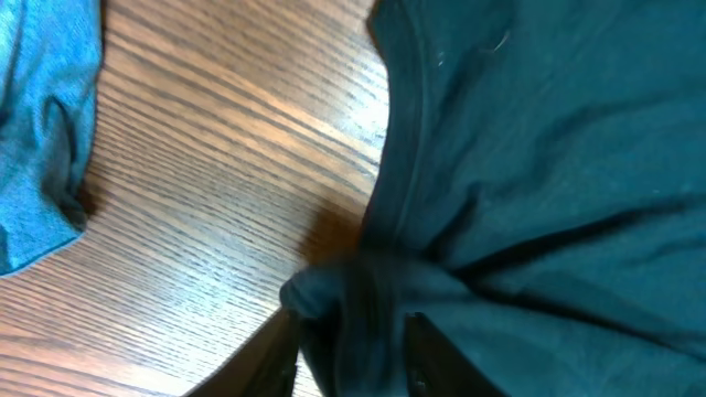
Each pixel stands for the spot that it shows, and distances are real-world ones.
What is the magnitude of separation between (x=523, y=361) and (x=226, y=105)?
21.5 centimetres

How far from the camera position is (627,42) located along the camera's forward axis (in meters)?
0.166

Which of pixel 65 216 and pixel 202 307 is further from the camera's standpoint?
pixel 202 307

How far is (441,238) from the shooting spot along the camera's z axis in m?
0.184

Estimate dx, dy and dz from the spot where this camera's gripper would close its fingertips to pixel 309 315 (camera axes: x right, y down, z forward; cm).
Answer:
(-2.0, 2.2, 7.5)

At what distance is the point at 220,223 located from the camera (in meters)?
0.172

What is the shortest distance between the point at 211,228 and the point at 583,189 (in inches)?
7.43

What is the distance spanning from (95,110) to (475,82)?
16.6 cm

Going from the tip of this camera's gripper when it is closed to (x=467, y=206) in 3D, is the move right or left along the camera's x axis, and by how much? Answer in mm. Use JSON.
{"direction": "right", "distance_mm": 57}

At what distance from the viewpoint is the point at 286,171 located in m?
0.168

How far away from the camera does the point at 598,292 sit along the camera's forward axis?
20.8 cm

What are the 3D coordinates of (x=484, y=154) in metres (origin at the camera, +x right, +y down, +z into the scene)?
(0.063, -0.021, 0.173)

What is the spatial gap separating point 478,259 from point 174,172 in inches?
6.18

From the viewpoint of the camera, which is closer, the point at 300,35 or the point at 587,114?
the point at 300,35

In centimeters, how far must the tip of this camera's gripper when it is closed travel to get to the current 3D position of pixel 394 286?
8.8

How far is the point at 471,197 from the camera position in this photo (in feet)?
0.583

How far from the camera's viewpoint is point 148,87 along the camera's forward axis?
0.151 metres

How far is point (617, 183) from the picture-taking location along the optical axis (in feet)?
0.609

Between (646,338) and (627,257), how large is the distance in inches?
2.61

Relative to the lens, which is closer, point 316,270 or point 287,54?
point 287,54

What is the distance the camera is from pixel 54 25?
0.427ft

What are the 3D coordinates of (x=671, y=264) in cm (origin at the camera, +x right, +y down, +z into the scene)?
(18.5, 3.8, 20.7)

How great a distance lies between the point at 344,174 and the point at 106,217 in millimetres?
113

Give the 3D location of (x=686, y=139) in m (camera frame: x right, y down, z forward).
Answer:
(0.172, -0.031, 0.183)

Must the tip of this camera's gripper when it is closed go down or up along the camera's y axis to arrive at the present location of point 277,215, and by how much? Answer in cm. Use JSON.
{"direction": "up", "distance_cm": 2.6}
